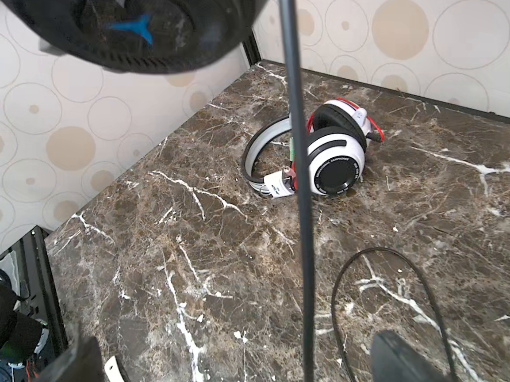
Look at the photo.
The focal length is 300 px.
**Question:** What direction, left or right, puts the gripper in line with the white headphones?
**Answer:** right

**Question:** Along the line the hand is pointing, how far ahead of the fingertips does the white headphones lie?
**Answer:** 371 mm

